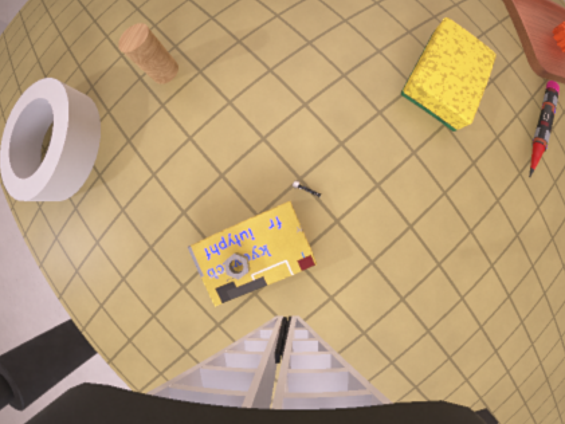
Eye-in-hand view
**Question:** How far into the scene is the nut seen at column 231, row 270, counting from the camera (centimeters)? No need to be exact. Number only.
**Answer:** 19

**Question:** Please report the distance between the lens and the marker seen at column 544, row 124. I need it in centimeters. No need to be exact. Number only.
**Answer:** 19

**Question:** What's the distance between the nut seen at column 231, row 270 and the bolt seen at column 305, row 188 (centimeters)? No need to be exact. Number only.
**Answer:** 8

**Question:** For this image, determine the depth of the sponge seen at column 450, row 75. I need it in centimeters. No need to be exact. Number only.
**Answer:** 19

